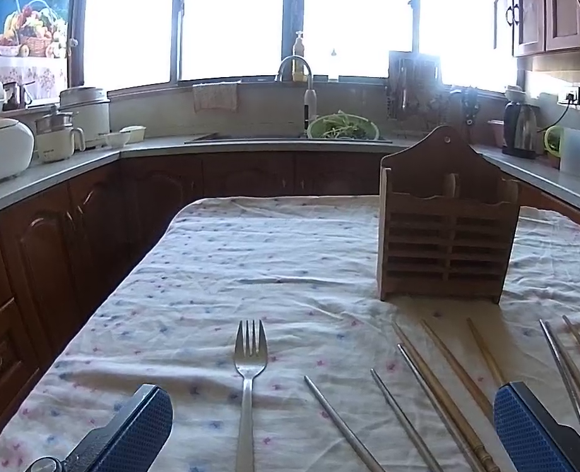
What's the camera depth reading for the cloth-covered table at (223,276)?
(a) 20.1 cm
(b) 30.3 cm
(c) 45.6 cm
c
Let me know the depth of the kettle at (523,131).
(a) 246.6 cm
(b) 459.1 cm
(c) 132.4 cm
c
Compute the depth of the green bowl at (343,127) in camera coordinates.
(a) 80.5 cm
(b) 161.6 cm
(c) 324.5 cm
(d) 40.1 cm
b
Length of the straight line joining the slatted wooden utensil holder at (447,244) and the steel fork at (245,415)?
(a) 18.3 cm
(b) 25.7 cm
b
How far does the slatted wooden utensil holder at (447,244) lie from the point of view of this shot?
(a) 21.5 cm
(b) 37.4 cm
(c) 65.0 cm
b
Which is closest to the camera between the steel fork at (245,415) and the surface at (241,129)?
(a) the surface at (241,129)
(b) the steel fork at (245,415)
b
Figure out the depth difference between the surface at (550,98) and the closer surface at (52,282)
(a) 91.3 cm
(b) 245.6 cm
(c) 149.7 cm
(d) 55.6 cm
d
